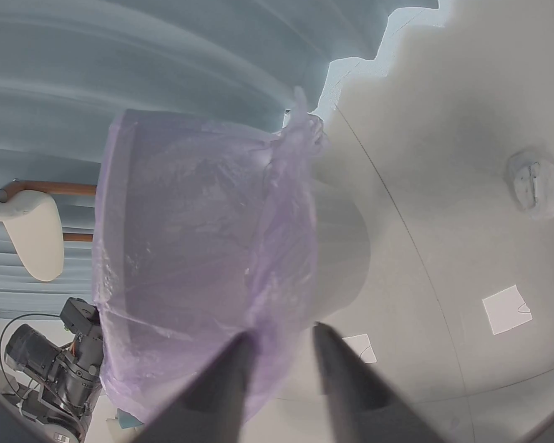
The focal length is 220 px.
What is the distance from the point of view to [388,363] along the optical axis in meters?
0.37

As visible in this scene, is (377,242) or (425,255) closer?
(425,255)

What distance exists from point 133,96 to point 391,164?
1.797 feet

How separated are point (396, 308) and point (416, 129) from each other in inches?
14.25

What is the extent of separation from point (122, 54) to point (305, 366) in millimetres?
869

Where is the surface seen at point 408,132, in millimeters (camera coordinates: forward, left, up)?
(376, -265, 182)

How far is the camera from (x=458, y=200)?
0.31 meters

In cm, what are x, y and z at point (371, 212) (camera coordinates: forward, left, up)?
(43.7, -20.2, 1.8)

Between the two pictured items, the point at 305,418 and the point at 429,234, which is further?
the point at 305,418

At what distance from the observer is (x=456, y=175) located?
308 mm

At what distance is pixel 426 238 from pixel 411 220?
4.4cm

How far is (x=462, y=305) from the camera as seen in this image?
0.28 m

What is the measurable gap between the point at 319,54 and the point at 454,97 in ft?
1.10

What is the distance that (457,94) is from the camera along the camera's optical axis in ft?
0.97

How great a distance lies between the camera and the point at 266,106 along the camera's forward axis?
56.2 cm

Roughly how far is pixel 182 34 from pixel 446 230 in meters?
0.58

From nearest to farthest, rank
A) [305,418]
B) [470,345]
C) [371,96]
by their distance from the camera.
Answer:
[470,345], [371,96], [305,418]

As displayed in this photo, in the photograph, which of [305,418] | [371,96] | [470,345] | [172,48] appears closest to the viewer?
[470,345]

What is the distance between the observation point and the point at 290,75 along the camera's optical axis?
441 mm

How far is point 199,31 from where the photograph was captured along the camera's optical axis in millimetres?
292

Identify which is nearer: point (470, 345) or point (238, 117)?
point (470, 345)

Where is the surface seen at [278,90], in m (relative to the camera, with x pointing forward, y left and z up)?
(0.477, -0.002, 0.318)

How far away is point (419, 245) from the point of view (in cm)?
35.6
